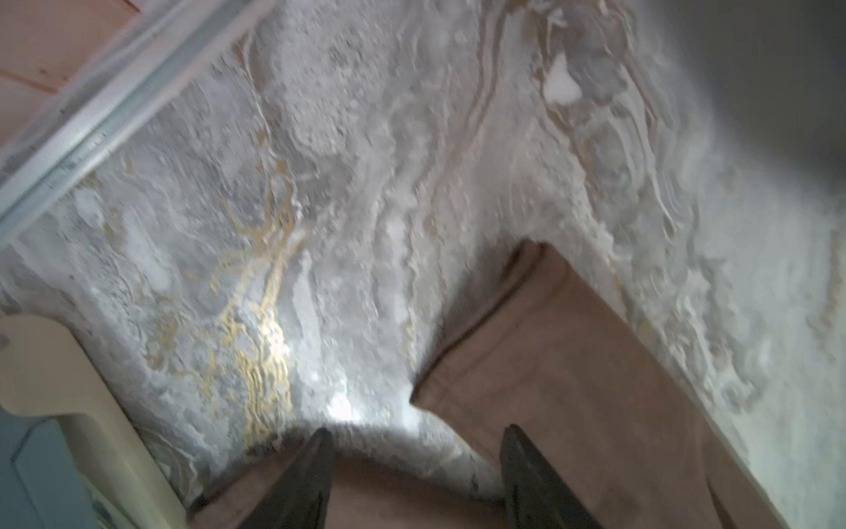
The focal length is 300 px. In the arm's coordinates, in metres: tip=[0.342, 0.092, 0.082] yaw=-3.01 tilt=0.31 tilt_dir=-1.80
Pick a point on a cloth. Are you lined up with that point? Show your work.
Cloth: at (544, 364)
Where the gripper would land: (396, 347)
Error right in the image ≈ 0.081 m
Error up in the image ≈ -0.009 m
Image right, in the arm's axes = (cos(yaw), sin(yaw)) = (cos(-3.01), sin(-3.01)) = (-0.991, -0.131)
Image up, in the arm's axes = (-sin(yaw), cos(yaw)) = (0.131, -0.991)
Move = error right × image right + error up × image up = 0.081 × (-0.991, -0.131) + (-0.009) × (0.131, -0.991) = (-0.081, -0.002) m
Goal = tip + move = (0.342, 0.092) + (-0.081, -0.002) = (0.261, 0.090) m
Distance to move = √((-0.081)² + (-0.002)²) = 0.081 m
Lined up (within 0.02 m)? 0.081 ≥ 0.02, so no
